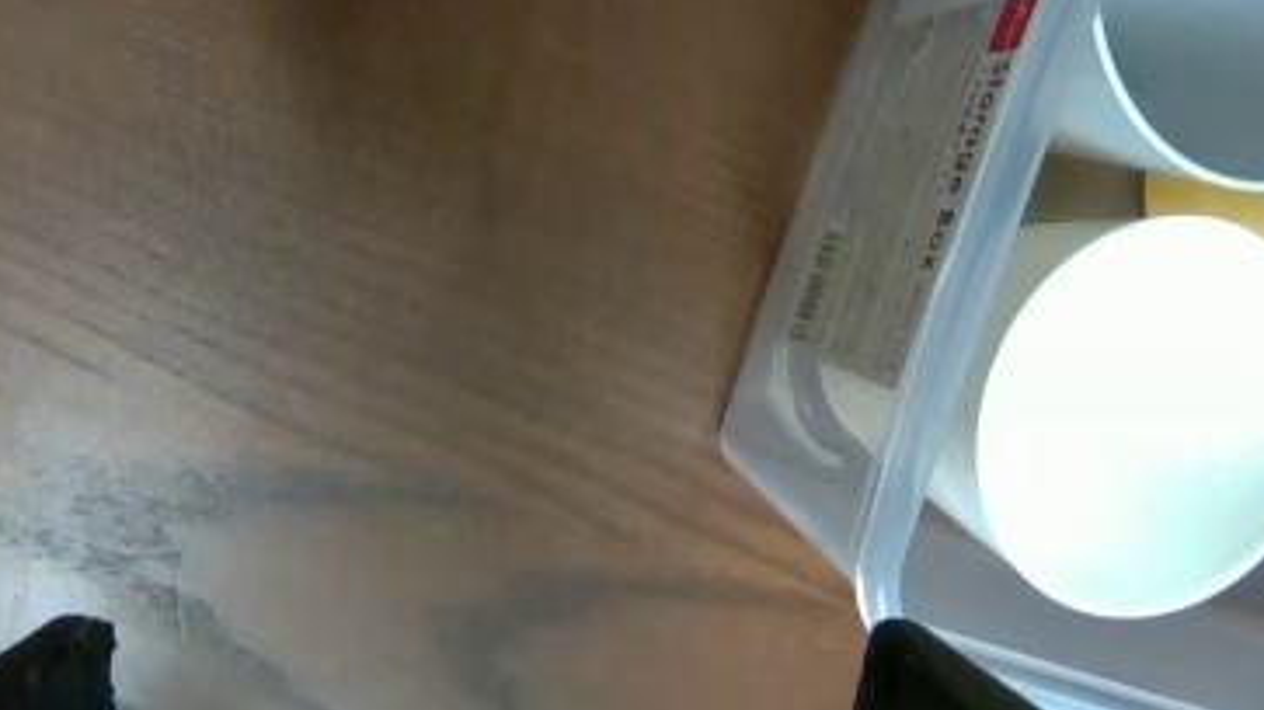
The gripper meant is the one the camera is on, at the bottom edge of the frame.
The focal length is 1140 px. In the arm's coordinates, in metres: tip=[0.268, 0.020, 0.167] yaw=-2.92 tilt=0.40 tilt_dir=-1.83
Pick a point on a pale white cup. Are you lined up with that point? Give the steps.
Pale white cup: at (1143, 412)
Going straight down, the gripper lands at: (317, 350)
Gap right in the picture ≈ 0.151 m
Gap up in the picture ≈ -0.001 m
Picture right, in the arm's axes = (cos(yaw), sin(yaw)) = (cos(-2.92), sin(-2.92)) = (-0.976, -0.220)
Picture up, in the arm's axes = (-sin(yaw), cos(yaw)) = (0.220, -0.976)
Move = gap right × picture right + gap up × picture up = 0.151 × (-0.976, -0.220) + (-0.001) × (0.220, -0.976) = (-0.148, -0.032) m
Target = tip + move = (0.268, 0.020) + (-0.148, -0.032) = (0.120, -0.012) m
Distance to move = √((-0.148)² + (-0.032)²) = 0.151 m
Lined up (within 0.02 m)? 0.151 ≥ 0.02, so no
